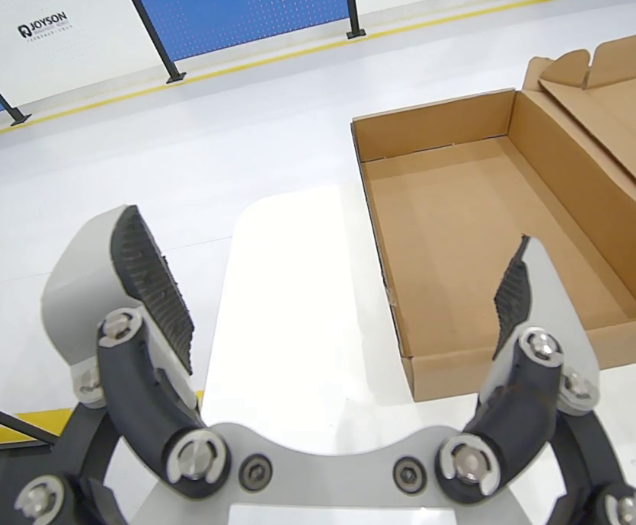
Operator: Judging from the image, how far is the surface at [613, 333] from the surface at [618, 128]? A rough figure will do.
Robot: 0.3m
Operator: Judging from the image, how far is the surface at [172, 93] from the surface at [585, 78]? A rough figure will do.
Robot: 2.7m
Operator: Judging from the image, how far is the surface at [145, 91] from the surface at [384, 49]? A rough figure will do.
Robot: 1.8m
